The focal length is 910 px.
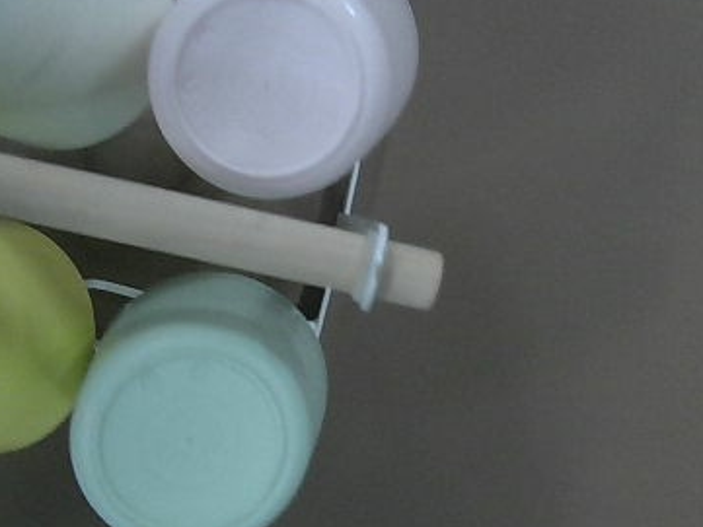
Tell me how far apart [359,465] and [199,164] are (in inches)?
7.86

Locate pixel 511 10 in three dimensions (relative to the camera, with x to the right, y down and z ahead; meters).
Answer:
(0.066, -0.104, 0.375)

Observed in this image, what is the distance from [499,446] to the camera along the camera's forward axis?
0.387 m

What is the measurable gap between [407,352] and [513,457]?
65 mm

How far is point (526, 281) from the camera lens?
38.3cm

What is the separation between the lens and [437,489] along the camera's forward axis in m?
0.386

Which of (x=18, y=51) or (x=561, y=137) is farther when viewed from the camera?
(x=561, y=137)

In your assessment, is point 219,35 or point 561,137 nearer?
point 219,35

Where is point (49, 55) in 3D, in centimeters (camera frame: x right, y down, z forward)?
(-7.7, -5.3, 23.0)

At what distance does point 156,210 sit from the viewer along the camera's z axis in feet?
0.690

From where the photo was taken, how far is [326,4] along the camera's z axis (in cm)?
20.8

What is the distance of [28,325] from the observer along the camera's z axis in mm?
247

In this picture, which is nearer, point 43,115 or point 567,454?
point 43,115

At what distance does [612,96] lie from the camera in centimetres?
38.1

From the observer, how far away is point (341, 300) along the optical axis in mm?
377

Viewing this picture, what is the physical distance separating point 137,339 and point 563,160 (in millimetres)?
227

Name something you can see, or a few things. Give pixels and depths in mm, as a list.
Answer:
- wooden bar (65, 189): 211 mm

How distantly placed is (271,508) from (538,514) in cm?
20.7
